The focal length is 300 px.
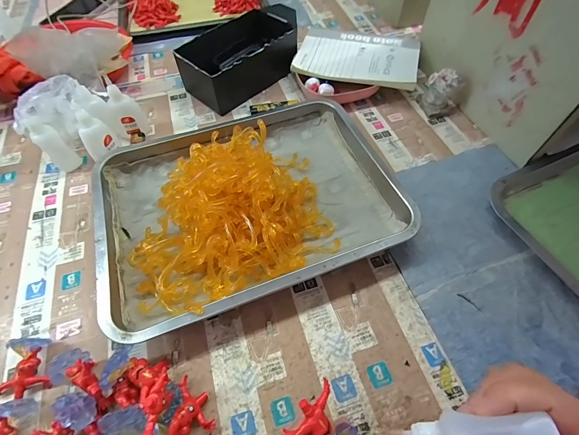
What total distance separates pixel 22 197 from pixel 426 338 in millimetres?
521

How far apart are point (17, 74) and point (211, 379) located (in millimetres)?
505

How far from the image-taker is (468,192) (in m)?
0.39

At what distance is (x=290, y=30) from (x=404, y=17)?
255 millimetres

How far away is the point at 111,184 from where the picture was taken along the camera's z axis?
0.38 meters

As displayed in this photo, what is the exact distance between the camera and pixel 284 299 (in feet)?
1.08

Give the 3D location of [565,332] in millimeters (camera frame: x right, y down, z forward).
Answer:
(273, 114, 302)

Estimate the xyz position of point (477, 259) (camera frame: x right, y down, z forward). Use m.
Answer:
(0.215, 0.048, 0.349)

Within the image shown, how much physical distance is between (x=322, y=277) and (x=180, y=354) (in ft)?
0.54

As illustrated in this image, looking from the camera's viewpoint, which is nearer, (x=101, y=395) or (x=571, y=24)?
(x=101, y=395)

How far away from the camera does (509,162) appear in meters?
0.42

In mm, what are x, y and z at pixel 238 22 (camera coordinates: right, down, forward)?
(-86, -329, 514)

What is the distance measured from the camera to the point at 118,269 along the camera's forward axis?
31.9 cm

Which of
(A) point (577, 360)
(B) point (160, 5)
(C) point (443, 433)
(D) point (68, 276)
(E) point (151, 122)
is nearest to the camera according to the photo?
(C) point (443, 433)

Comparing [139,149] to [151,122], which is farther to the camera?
[151,122]

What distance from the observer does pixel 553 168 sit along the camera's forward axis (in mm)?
395

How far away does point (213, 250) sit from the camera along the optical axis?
31.1 centimetres

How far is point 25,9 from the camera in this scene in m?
0.66

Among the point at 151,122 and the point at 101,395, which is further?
the point at 151,122

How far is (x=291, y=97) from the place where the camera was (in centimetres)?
50.8

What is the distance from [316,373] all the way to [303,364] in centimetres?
1.4

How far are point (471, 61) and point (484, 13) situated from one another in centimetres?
5.8

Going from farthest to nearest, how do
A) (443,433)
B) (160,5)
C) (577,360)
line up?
(160,5), (577,360), (443,433)
